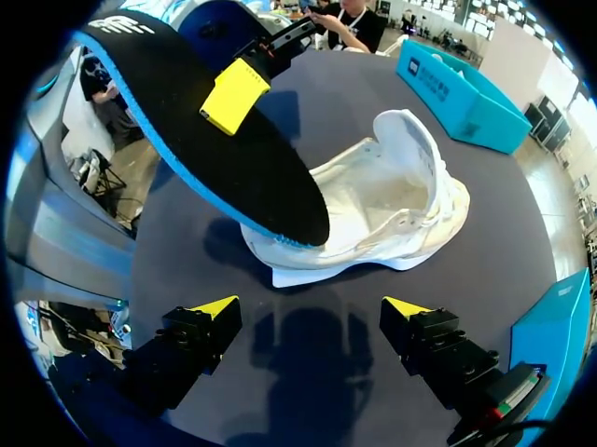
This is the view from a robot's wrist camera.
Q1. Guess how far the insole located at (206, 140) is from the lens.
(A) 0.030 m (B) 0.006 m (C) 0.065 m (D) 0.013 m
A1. C

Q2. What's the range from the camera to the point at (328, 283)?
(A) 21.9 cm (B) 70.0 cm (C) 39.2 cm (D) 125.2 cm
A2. A

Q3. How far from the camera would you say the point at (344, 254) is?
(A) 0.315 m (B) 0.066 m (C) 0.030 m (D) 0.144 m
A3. D

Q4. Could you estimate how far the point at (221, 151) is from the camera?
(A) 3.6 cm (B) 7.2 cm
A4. B

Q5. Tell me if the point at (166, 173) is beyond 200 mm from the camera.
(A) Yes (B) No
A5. A

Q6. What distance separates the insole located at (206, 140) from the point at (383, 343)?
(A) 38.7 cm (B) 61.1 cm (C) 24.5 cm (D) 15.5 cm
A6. C

